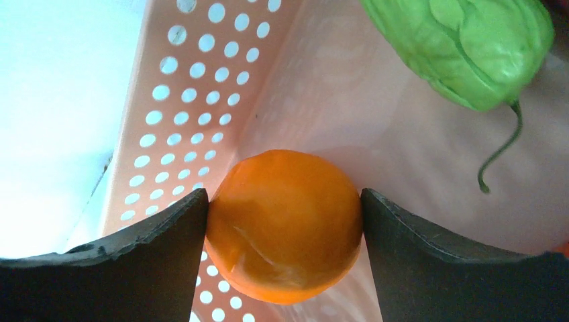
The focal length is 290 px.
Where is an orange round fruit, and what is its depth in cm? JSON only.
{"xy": [286, 225], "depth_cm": 11.4}
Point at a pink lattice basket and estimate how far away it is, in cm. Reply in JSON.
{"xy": [175, 101], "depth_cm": 15.1}
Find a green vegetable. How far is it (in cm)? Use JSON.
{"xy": [470, 46], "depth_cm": 8.6}
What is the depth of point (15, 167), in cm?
31.4
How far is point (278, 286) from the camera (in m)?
0.117
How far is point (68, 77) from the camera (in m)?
0.251
